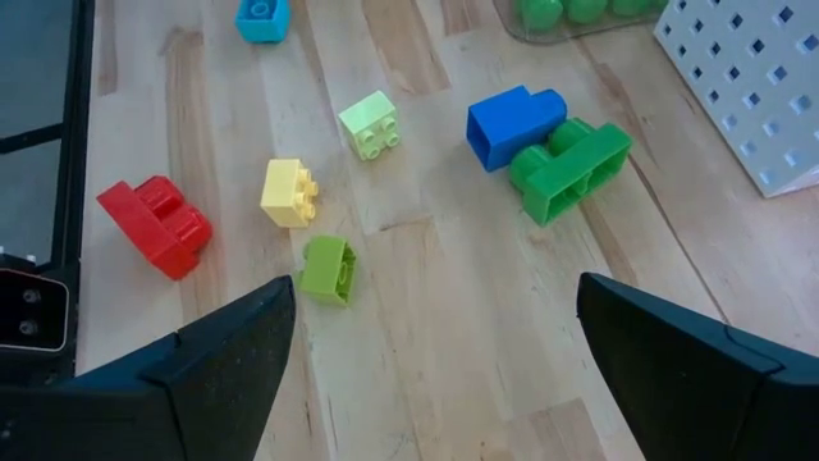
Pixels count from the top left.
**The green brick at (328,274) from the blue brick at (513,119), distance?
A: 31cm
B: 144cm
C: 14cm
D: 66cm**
C

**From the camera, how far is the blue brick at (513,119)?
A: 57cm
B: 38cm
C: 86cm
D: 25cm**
D

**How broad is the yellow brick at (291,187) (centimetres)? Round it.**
3cm

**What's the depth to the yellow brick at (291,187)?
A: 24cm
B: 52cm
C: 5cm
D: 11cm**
A

